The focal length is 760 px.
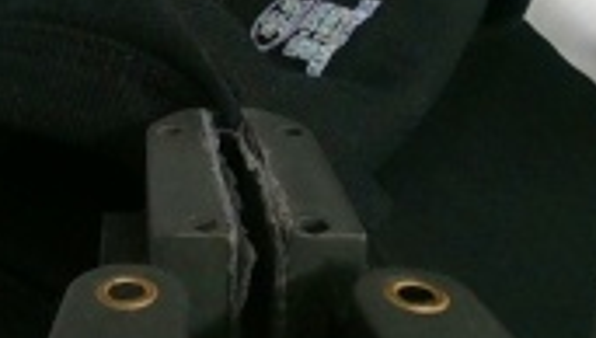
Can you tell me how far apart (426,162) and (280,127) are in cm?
16.0

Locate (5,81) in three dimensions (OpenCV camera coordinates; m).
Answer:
(-0.046, -0.014, 0.112)

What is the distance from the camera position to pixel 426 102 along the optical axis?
7.39 inches

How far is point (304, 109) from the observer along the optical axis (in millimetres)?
157

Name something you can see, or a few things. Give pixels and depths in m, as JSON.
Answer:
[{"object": "small white logo", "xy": [315, 29], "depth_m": 0.183}]

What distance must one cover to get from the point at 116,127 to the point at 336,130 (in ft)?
0.199

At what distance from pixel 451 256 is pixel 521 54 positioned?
0.126 meters

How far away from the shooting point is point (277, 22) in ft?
0.604

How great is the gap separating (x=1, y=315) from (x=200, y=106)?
1.72 inches

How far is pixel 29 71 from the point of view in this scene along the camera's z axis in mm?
113

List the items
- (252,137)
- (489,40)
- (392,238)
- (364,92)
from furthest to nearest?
(489,40)
(392,238)
(364,92)
(252,137)

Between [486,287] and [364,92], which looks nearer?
[364,92]

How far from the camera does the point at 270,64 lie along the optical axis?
16.1cm

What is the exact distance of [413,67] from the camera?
185 mm

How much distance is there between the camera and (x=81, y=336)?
0.210 ft

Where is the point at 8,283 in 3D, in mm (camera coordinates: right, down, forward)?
(-44, 18, 110)

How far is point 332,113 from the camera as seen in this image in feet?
0.538

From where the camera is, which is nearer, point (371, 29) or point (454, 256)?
point (371, 29)
